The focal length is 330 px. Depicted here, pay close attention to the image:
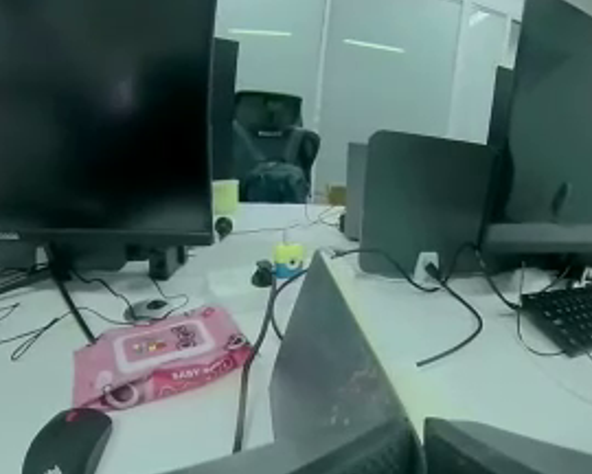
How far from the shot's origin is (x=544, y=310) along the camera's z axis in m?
0.382

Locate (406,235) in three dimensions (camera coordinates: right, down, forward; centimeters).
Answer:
(18.4, -0.3, 54.5)

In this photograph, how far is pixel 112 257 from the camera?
1.878 feet

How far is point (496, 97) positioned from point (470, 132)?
8.715 ft

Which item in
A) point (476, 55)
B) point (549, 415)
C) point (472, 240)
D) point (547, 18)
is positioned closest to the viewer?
point (549, 415)

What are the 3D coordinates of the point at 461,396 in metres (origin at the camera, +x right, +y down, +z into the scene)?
(0.160, 0.166, 0.290)

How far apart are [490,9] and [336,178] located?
2.364 meters

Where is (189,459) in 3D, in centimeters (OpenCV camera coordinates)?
(-9.5, 17.2, 24.6)

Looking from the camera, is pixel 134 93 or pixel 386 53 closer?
pixel 134 93

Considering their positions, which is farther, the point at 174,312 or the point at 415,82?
the point at 415,82

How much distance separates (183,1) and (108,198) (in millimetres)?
237

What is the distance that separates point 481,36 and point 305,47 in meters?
1.736

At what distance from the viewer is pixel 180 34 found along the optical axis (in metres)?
0.351

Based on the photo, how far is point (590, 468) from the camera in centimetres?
4.4

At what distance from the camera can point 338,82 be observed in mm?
2901

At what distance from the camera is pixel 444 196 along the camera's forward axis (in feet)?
1.701

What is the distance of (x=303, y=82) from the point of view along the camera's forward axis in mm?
2909

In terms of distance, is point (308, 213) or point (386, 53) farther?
point (386, 53)

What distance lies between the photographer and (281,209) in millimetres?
1123

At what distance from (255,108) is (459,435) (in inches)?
61.94

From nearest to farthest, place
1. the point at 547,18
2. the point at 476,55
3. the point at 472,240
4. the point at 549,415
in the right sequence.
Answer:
the point at 549,415, the point at 547,18, the point at 472,240, the point at 476,55

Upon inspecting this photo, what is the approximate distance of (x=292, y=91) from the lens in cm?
292.6

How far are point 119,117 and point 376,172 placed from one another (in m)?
0.357
